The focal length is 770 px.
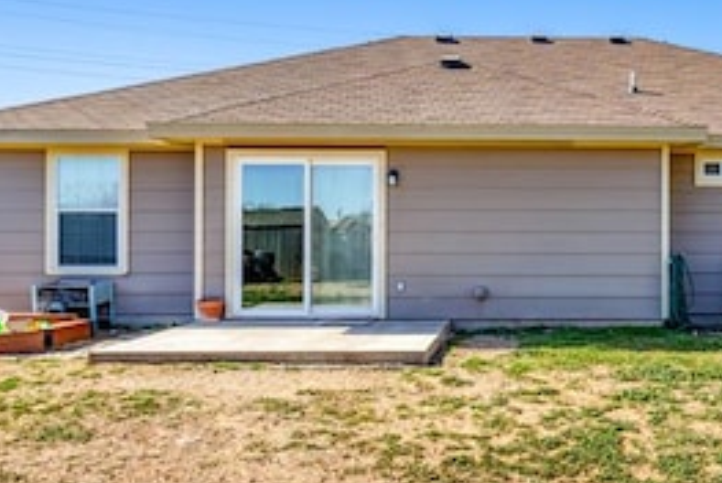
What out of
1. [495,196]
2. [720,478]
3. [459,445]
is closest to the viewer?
[720,478]

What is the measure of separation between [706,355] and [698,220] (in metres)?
2.50

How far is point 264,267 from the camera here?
9.15m

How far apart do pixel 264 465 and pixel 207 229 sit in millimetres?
5293

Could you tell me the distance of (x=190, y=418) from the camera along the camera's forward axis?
532cm

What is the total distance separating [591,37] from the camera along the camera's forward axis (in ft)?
41.3

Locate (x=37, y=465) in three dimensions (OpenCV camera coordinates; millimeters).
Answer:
(-1598, 1157, 4521)

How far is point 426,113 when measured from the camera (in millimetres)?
8384

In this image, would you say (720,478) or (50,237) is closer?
(720,478)

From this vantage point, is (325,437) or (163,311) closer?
(325,437)

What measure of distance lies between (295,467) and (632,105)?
248 inches

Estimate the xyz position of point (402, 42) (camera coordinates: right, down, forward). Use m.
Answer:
(0.74, -3.22, 12.62)

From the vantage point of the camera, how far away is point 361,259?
8945 mm

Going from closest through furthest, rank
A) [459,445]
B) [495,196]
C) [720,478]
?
1. [720,478]
2. [459,445]
3. [495,196]

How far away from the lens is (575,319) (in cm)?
838

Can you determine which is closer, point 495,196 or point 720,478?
point 720,478

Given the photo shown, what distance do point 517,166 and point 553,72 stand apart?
3110 millimetres

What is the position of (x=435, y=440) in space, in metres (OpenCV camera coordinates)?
(0.45, 1.14, 4.47)

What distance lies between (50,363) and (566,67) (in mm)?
7651

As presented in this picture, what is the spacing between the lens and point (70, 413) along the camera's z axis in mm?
5619

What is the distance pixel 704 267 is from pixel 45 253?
302 inches

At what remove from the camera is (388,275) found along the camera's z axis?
8.85 metres

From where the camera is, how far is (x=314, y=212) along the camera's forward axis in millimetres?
9025
